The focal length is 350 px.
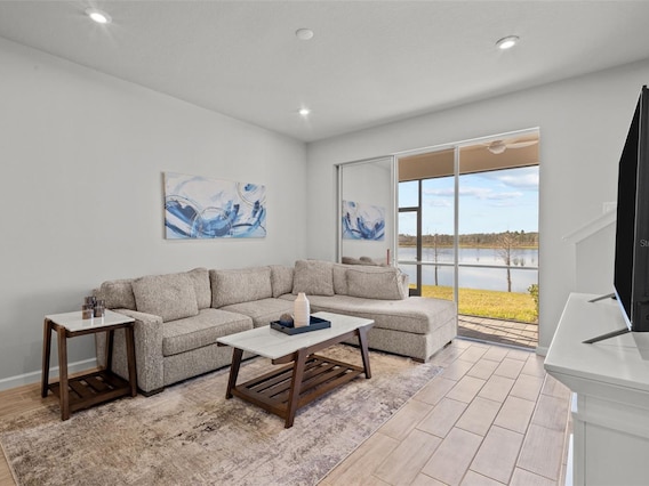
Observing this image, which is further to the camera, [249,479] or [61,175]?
[61,175]

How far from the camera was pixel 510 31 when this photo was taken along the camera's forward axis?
8.44 ft

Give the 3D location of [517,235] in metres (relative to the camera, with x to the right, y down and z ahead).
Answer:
(2.30, -0.09, 4.23)

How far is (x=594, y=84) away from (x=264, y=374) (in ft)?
13.0

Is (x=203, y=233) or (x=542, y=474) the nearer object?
(x=542, y=474)

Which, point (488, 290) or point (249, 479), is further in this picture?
point (488, 290)

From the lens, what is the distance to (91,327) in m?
2.34

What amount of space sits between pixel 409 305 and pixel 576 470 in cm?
292

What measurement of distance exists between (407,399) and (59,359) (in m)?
2.37

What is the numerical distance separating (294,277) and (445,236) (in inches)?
78.5

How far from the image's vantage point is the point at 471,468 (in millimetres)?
1803

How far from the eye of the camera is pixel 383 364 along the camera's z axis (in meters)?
3.24

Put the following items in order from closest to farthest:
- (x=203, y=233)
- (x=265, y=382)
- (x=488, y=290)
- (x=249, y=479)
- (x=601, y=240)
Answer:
1. (x=249, y=479)
2. (x=601, y=240)
3. (x=265, y=382)
4. (x=203, y=233)
5. (x=488, y=290)

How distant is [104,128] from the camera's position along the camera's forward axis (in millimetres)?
3171

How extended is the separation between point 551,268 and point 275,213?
334 centimetres

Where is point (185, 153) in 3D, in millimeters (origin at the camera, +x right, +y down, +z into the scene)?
(-1540, -995, 3829)

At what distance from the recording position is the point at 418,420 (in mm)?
2255

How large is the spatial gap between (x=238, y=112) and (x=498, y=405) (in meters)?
3.89

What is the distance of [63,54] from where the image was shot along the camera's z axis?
9.23 ft

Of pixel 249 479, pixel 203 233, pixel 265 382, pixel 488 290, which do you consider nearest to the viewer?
pixel 249 479

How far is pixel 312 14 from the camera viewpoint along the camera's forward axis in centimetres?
235

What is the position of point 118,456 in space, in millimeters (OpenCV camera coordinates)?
(-1110, 1152, 1848)

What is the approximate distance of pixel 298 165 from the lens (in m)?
5.39
